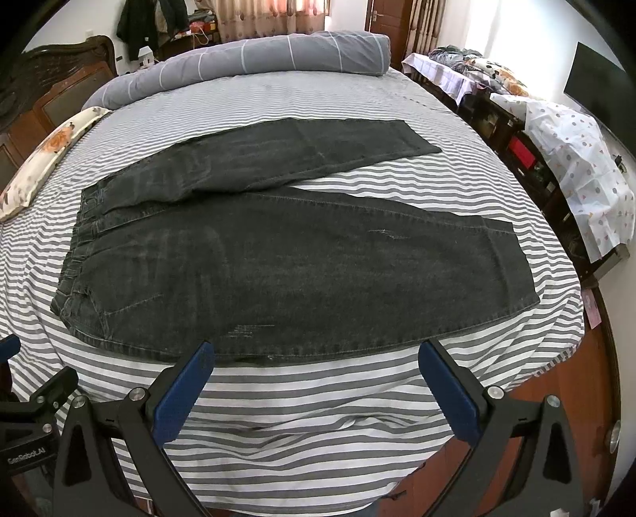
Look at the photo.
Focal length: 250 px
the spot at [160, 400] or the spot at [180, 323] farther away: the spot at [180, 323]
closest between the spot at [379, 238] and the spot at [315, 302]: the spot at [315, 302]
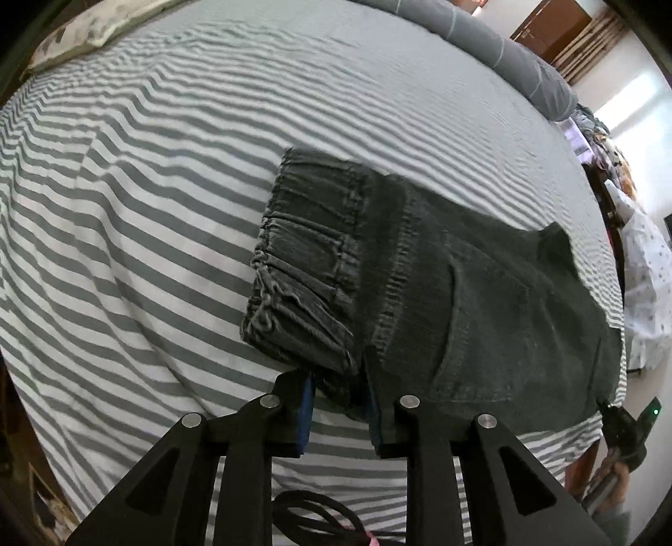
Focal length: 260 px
the elastic waistband at [303, 269] or the spot at [397, 133] farther away: the spot at [397, 133]
closest between the spot at [137, 339] and the spot at [521, 202]: the spot at [137, 339]
